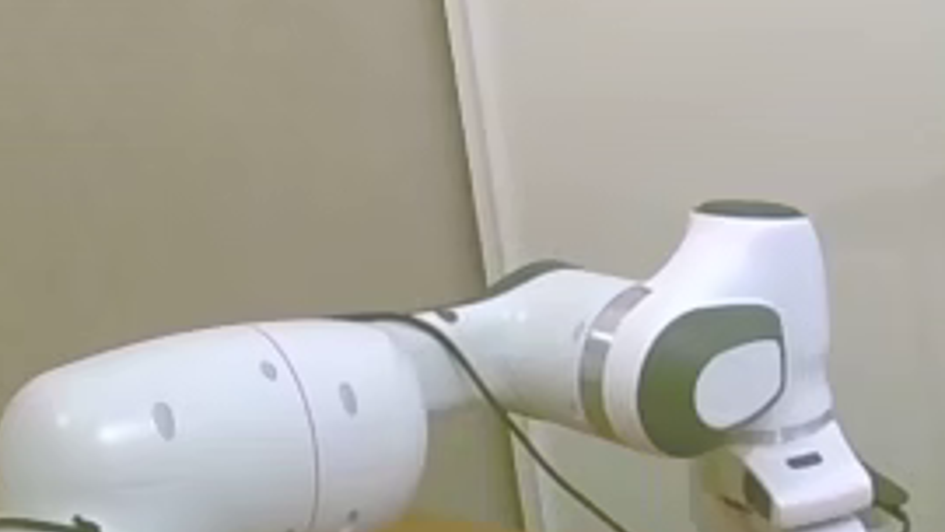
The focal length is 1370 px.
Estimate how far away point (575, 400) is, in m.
0.779
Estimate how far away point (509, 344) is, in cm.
80.6
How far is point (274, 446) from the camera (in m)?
0.558
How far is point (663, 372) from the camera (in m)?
0.733
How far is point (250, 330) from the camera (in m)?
0.595
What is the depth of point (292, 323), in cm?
60.9
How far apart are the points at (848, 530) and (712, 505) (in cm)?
15.6
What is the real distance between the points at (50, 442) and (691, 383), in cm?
33.6
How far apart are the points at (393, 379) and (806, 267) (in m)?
0.294
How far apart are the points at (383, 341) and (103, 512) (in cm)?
15.2
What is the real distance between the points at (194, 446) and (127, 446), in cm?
2.5
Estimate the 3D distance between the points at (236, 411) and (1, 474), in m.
0.094
